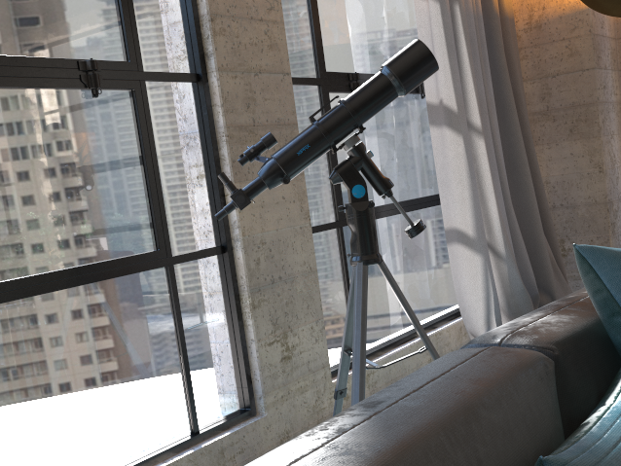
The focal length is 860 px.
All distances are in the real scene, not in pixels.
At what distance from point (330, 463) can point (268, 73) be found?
8.36 ft

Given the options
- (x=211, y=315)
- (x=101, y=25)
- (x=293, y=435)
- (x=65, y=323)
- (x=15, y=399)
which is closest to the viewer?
(x=15, y=399)

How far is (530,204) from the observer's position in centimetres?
476

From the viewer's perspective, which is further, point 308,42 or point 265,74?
point 308,42

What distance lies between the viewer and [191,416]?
117 inches

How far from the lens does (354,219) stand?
2.68 m

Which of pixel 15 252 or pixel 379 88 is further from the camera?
pixel 379 88

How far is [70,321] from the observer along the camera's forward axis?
8.51 ft

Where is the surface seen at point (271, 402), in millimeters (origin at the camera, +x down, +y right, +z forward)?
(642, -150, 3241)

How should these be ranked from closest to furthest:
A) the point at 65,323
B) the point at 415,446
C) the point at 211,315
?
the point at 415,446 → the point at 65,323 → the point at 211,315

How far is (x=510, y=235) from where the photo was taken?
182 inches

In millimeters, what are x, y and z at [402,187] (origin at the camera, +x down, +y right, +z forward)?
(-228, 462, 4353)

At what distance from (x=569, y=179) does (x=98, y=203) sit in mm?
3440

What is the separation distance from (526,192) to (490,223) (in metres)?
0.44

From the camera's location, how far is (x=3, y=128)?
2.47 metres

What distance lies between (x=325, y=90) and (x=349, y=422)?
2808mm

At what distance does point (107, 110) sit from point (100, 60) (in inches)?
6.1

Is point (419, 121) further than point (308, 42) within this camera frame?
Yes

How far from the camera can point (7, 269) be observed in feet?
7.98

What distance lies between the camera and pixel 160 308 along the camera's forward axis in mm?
2904

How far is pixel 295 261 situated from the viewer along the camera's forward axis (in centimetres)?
344

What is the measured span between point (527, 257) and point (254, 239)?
1995 millimetres

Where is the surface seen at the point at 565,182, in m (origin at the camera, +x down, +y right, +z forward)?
(-0.31, 1.57, 5.33)
